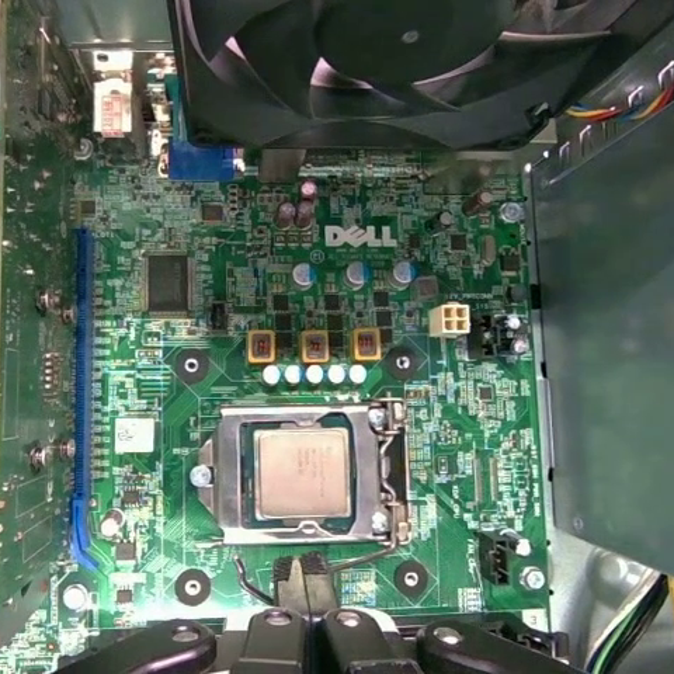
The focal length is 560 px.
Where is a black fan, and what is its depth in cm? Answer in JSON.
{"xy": [280, 73], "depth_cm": 13.2}
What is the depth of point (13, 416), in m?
0.13
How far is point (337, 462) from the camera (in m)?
0.19
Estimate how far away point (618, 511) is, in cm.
17.1
